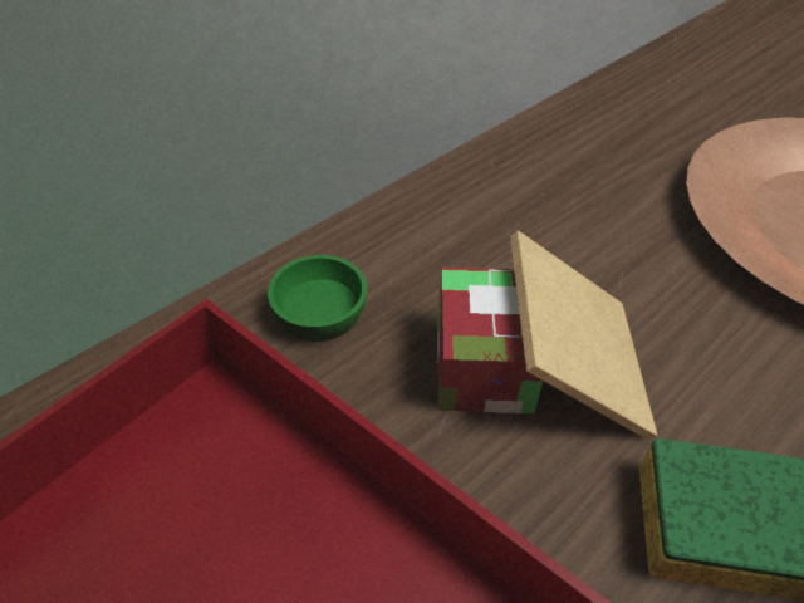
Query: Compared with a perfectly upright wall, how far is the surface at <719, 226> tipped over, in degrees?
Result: 73°
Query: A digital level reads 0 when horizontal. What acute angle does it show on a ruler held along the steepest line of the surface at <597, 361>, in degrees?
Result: 38°
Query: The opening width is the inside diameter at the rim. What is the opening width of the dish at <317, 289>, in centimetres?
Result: 5.3 cm
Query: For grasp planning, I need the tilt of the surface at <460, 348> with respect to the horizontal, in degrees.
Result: 0°
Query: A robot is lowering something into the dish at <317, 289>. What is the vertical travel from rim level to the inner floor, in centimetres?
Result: 1.6 cm
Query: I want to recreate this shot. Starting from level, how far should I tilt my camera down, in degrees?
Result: 48°
